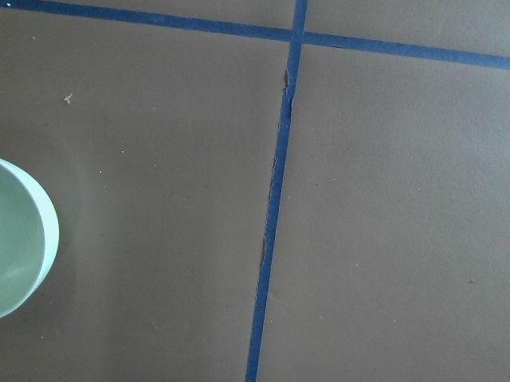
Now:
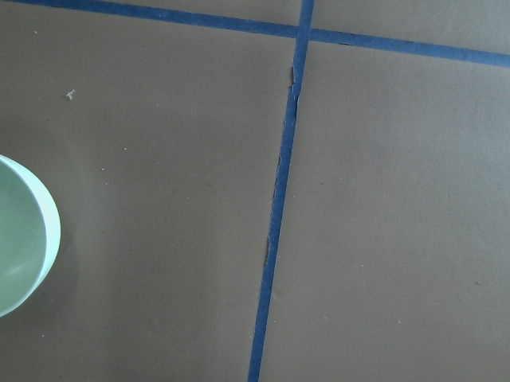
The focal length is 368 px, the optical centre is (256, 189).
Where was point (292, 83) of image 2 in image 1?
[286, 86]
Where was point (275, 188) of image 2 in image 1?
[270, 189]
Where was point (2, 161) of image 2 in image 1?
[2, 165]
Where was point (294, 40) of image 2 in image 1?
[287, 43]
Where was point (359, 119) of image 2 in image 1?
[353, 121]
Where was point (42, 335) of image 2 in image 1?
[41, 336]
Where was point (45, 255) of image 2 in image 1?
[44, 257]
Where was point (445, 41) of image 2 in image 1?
[436, 43]
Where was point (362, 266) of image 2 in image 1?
[358, 265]
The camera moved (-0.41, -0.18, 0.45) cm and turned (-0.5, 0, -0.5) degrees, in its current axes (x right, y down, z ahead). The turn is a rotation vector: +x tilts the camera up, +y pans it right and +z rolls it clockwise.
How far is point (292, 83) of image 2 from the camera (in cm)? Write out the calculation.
In image 1: (286, 86)
Lens distortion: small
Without the rotation = (286, 86) rotated by (0.5, 0, 0.5) degrees = (287, 83)
Parallax in x = 287 − 292 = -5 px, too small to triangulate
Estimated depth ≈ 31.2 cm
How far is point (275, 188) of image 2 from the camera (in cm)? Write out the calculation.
In image 1: (270, 189)
Lens distortion: small
Without the rotation = (270, 189) rotated by (0.5, 0, 0.5) degrees = (270, 186)
Parallax in x = 270 − 275 = -5 px, too small to triangulate
Estimated depth ≈ 32.0 cm
